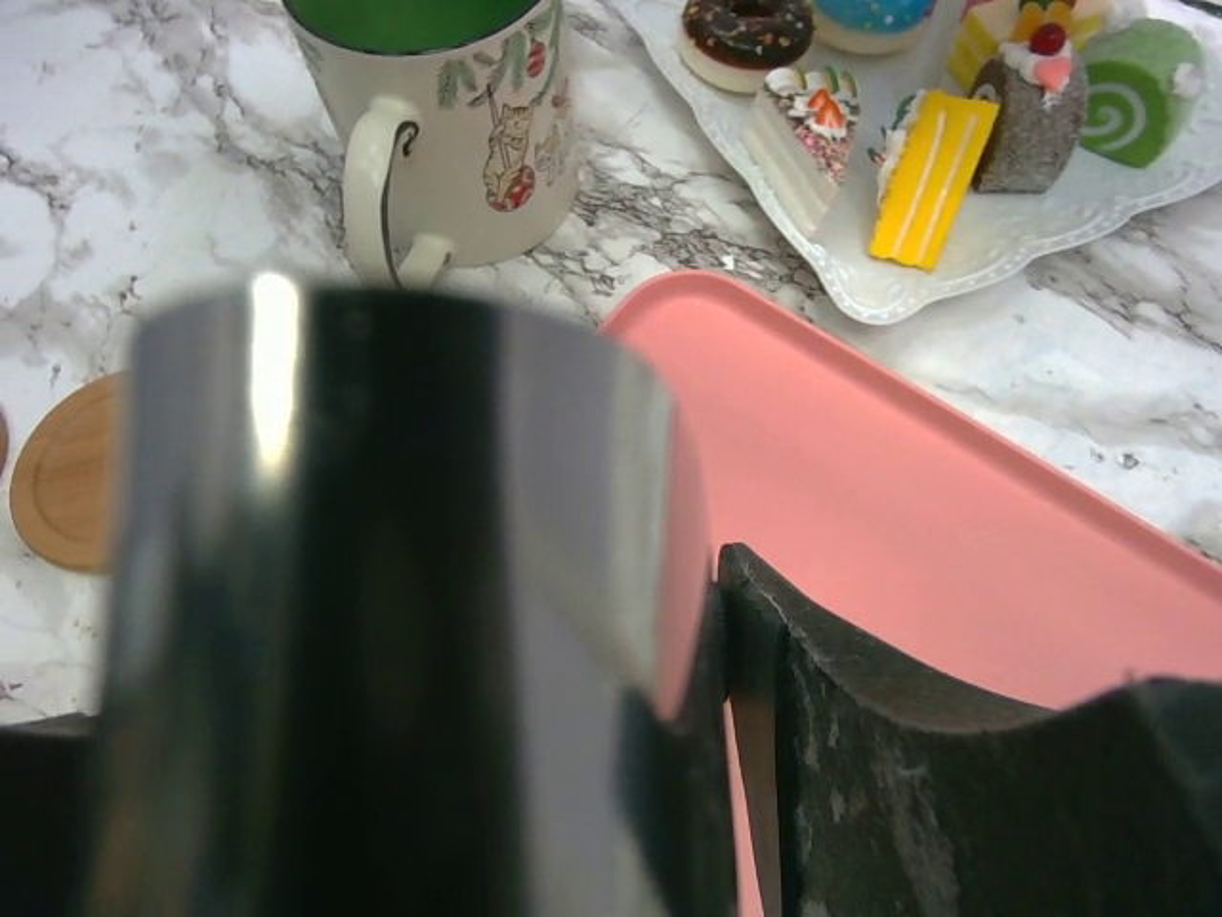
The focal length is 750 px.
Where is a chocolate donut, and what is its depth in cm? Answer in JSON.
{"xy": [760, 37], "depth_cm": 35.8}
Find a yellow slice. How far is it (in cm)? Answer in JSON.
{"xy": [951, 128], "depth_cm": 31.6}
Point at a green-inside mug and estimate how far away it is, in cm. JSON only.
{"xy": [443, 94], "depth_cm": 26.0}
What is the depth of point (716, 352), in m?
0.319
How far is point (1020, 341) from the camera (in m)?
0.322
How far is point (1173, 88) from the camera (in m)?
0.322
